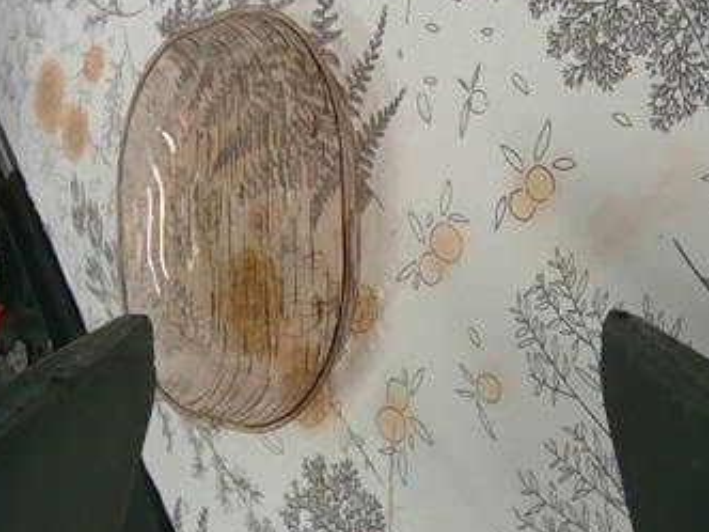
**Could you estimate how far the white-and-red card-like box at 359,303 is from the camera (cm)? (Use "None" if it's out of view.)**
None

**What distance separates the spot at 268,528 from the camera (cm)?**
31.5

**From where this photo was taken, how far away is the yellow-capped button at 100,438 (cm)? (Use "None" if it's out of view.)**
None

